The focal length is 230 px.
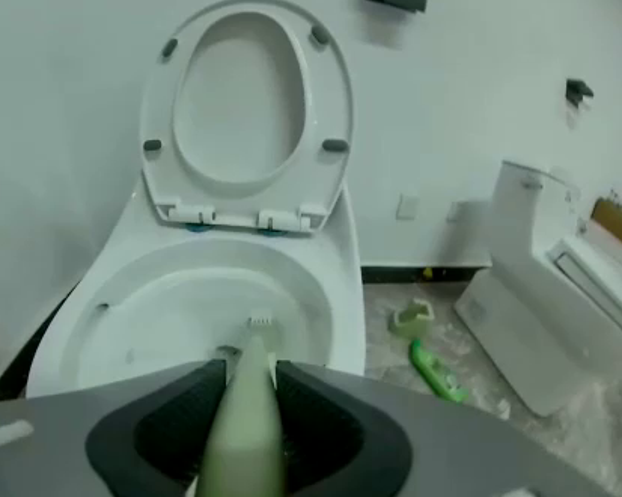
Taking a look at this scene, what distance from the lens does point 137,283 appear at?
0.988 ft

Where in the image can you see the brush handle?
[237, 466]

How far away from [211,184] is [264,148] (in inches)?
4.28

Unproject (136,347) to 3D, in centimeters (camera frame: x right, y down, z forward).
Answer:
(-25.6, 15.4, 25.9)

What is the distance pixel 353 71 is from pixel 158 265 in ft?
2.40

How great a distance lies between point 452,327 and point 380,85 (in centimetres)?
87.9

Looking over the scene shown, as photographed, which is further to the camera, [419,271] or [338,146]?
[419,271]

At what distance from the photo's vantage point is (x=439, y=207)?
0.87 meters

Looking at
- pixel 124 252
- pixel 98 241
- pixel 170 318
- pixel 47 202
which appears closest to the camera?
pixel 124 252

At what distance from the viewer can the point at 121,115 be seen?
1.646 feet

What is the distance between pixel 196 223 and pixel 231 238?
75mm

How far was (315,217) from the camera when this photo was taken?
0.37 m

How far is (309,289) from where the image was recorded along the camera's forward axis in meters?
0.33

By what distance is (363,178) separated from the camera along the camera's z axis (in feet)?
2.49

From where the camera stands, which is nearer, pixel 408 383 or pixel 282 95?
pixel 282 95

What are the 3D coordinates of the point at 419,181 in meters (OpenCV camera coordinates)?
(0.394, -0.235, 0.800)

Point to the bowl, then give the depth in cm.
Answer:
(145, 303), 30.4 cm

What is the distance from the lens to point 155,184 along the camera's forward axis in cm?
33.9

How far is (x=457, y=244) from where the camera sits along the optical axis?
981 millimetres
